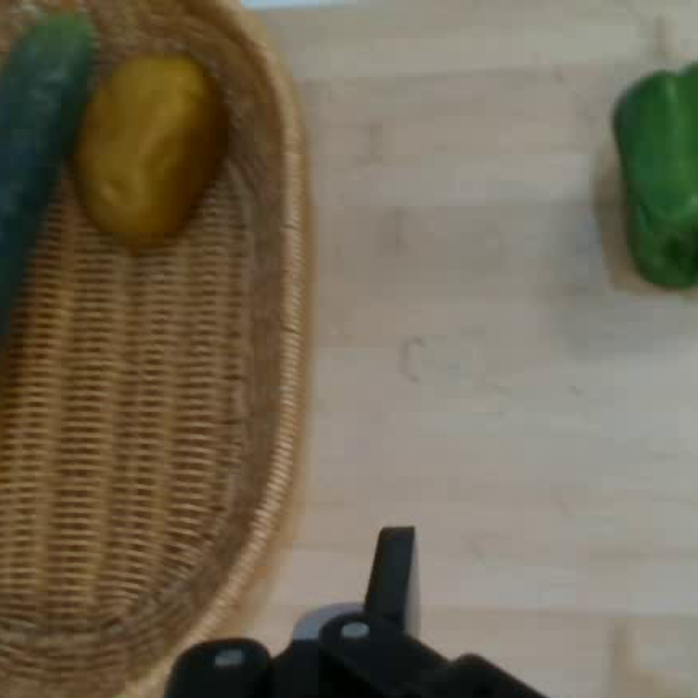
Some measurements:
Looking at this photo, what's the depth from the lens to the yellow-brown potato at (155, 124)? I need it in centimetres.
44.8 cm or so.
